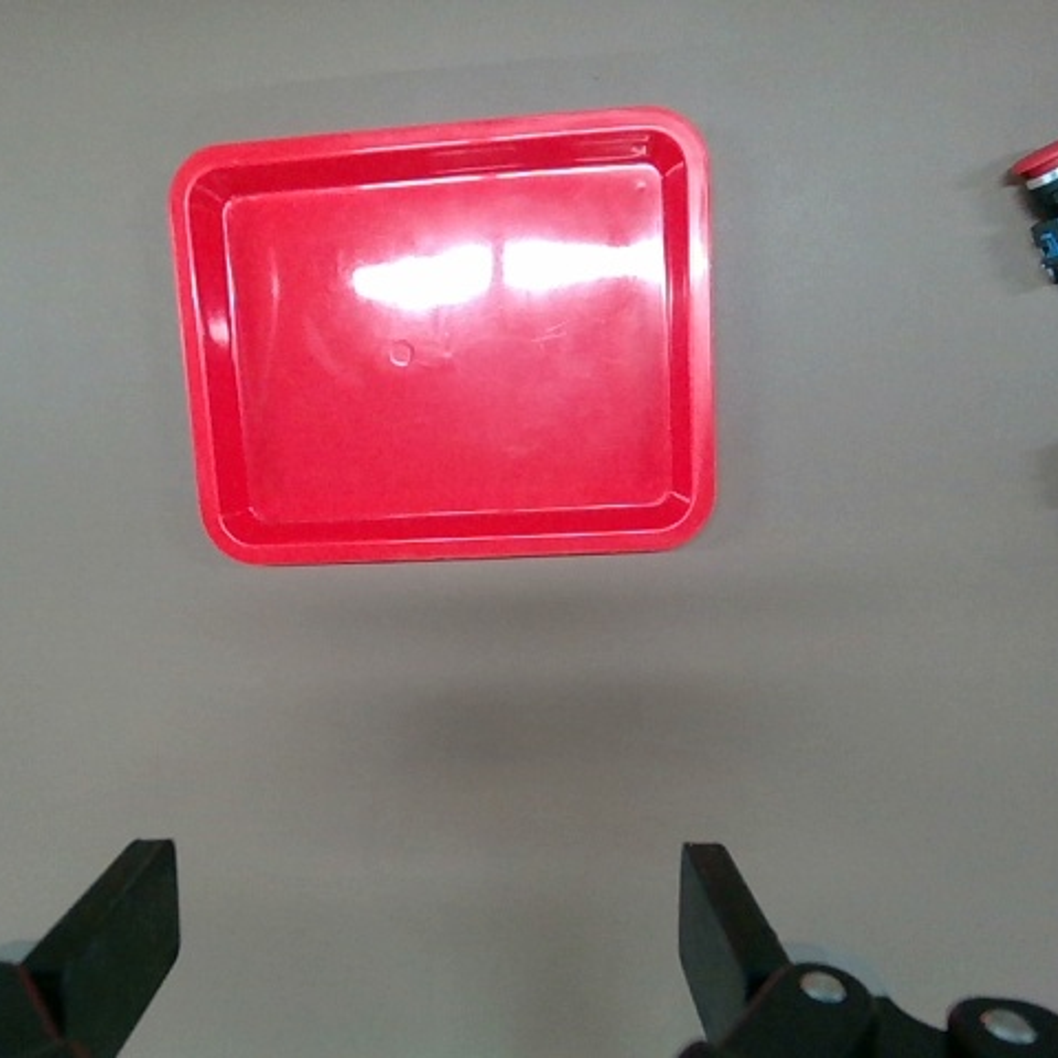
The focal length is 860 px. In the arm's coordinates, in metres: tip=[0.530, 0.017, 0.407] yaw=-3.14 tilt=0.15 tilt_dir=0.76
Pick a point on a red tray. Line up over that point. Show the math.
Red tray: pixel (446, 331)
Going straight down, the gripper lands at: (536, 516)
Gap right in the picture ≈ -0.058 m
Gap up in the picture ≈ 0.120 m
Picture right, in the arm's axes = (cos(yaw), sin(yaw)) = (cos(-3.14), sin(-3.14)) = (-1.000, -0.002)
Picture up, in the arm's axes = (-sin(yaw), cos(yaw)) = (0.002, -1.000)
Move = gap right * picture right + gap up * picture up = -0.058 * (-1.000, -0.002) + 0.120 * (0.002, -1.000) = (0.058, -0.120) m
Goal = tip + move = (0.530, 0.017) + (0.058, -0.120) = (0.588, -0.103) m
Length of the move = sqrt(0.058^2 + (-0.120)^2) = 0.133 m
Lined up before the move (within 0.02 m)? 0.133 >= 0.02, so no
